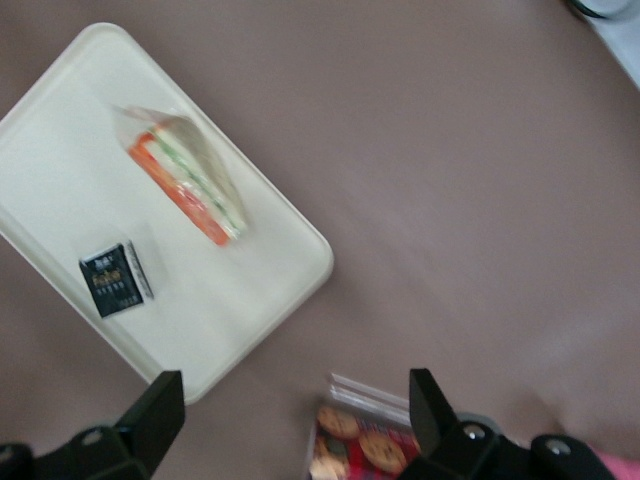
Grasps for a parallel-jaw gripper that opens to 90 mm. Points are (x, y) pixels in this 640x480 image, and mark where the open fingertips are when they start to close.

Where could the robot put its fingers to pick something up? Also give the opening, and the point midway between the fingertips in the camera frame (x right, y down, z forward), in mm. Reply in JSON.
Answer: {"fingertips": [[159, 207], [211, 144]], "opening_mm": 81, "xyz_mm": [-137, -63, 377]}

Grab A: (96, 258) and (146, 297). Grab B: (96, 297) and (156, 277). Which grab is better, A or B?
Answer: B

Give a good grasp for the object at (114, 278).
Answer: [[114, 239], [129, 314]]

